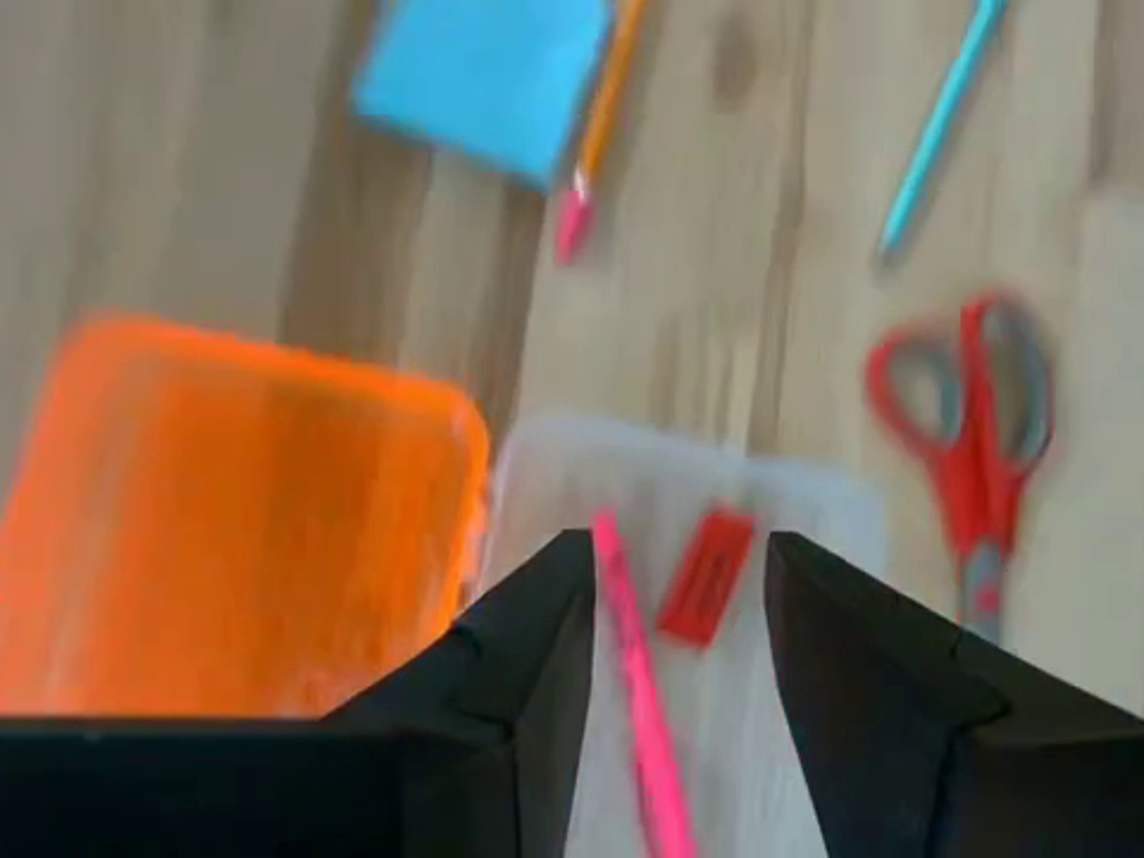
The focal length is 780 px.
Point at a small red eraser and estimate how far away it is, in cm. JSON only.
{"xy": [701, 575], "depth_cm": 28.0}
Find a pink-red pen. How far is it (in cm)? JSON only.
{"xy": [635, 692], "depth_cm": 28.4}
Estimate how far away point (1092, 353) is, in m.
0.322
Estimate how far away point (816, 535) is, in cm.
29.5
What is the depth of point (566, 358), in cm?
29.2
